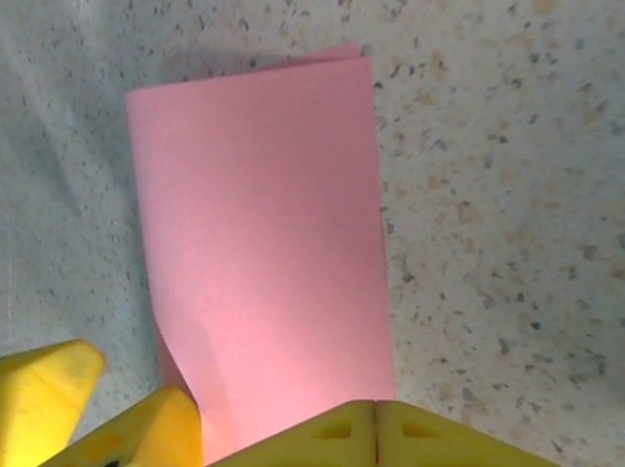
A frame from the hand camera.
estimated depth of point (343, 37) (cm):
12.8
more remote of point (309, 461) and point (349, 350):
point (349, 350)
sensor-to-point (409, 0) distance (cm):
11.2
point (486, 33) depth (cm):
10.1
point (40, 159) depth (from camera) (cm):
31.1
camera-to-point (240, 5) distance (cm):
15.5
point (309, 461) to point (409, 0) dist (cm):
8.7
